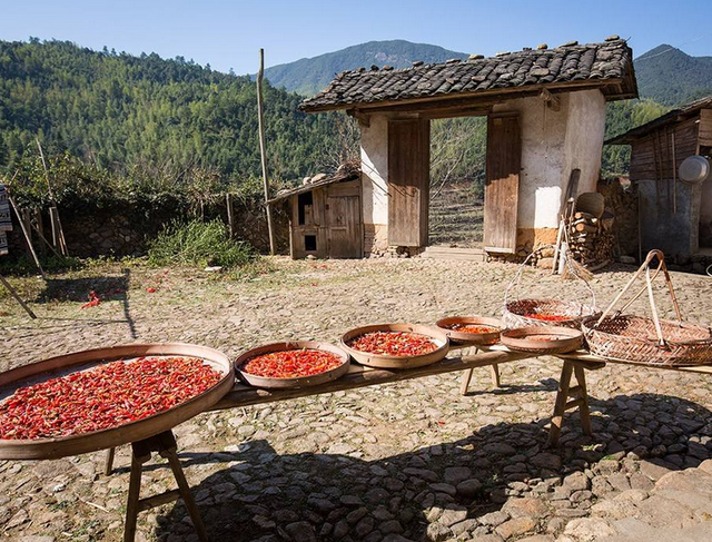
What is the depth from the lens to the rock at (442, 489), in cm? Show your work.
Edge pixels: (429, 485), (456, 491)
Real size parallel to the image plane ≈ 16.5 cm
Size in the image = sqrt((456 - 429)^2 + (491 - 485)^2) = 28 px
Focal length ≈ 470 px
Distance = focal length * real size / size in the image = 470 * 16.5 / 28 = 277.0 cm
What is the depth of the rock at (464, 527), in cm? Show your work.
Edge pixels: (452, 532), (477, 522)
Real size parallel to the image plane ≈ 14.4 cm
Size in the image = sqrt((477 - 452)^2 + (532 - 522)^2) = 27 px
Distance = focal length * real size / size in the image = 470 * 14.4 / 27 = 250.7 cm
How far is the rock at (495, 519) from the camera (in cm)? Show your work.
Edge pixels: (479, 522), (508, 514)
Real size parallel to the image plane ≈ 16.1 cm
Size in the image = sqrt((508 - 479)^2 + (522 - 514)^2) = 30 px
Distance = focal length * real size / size in the image = 470 * 16.1 / 30 = 252.2 cm
